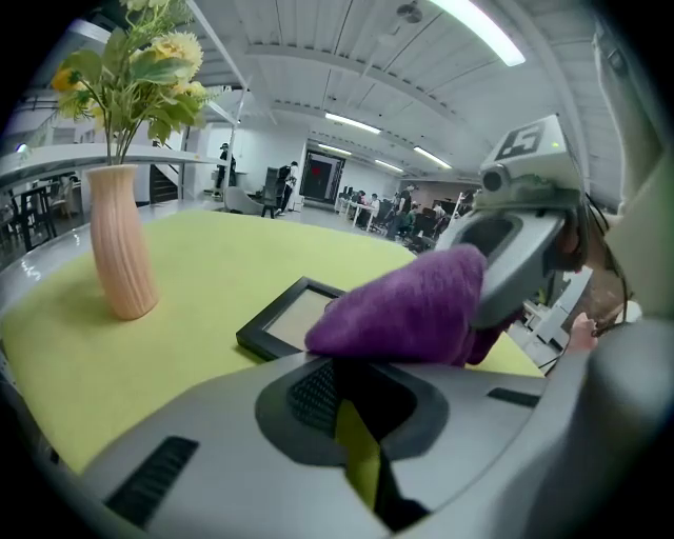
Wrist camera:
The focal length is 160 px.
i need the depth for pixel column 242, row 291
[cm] About 17 cm.
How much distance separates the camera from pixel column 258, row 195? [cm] About 452 cm.
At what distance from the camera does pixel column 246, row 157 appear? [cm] About 388 cm.
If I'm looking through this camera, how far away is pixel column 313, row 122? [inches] About 140 in.
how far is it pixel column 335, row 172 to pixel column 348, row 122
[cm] About 254 cm.
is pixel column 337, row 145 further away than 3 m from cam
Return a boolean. True
